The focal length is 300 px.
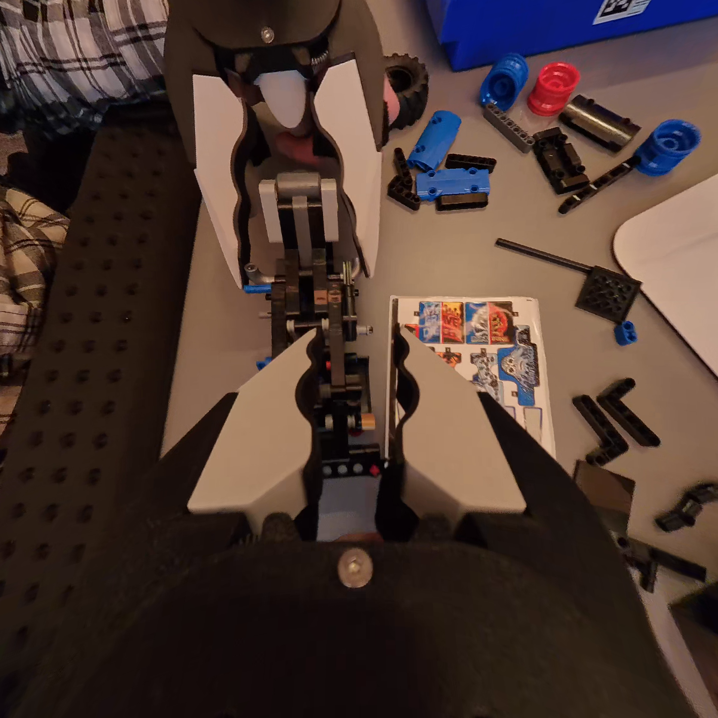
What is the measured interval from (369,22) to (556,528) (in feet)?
0.692

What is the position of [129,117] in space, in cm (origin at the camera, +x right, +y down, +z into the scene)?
(-20.3, -21.4, 26.7)

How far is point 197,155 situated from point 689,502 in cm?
33.2

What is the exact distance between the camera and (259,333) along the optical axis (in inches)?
8.97

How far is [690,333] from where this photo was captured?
198mm

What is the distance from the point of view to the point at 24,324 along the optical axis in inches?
8.08

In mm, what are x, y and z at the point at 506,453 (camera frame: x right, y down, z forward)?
(36, 23, 74)

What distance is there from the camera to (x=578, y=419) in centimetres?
19.4

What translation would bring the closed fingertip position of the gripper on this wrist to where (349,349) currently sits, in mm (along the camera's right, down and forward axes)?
(-7, 8, 67)

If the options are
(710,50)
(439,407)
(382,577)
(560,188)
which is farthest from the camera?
(710,50)

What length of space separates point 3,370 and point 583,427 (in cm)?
38.6

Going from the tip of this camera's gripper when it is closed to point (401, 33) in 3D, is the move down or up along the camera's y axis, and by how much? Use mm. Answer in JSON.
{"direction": "up", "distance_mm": 303}

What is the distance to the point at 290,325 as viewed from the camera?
0.557 feet

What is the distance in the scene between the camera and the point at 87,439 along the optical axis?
19.6 cm

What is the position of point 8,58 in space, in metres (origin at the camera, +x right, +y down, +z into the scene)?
(-0.282, -0.241, 0.242)

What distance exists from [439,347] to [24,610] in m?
0.296

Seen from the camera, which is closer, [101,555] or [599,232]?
[101,555]

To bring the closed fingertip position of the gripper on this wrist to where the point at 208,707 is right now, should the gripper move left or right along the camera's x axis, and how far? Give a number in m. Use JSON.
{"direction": "left", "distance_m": 0.019}

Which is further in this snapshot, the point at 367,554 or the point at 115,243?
the point at 115,243

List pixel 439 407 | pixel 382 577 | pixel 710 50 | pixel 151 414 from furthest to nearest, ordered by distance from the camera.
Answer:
pixel 710 50 > pixel 151 414 > pixel 439 407 > pixel 382 577

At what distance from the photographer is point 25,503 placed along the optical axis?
0.620ft

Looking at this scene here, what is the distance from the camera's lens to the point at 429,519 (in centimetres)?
6.0

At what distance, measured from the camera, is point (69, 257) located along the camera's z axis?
0.764 ft

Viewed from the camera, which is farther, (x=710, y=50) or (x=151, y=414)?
(x=710, y=50)

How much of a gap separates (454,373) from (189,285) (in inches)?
9.04

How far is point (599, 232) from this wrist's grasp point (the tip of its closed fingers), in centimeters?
20.9

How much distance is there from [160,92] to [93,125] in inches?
3.73
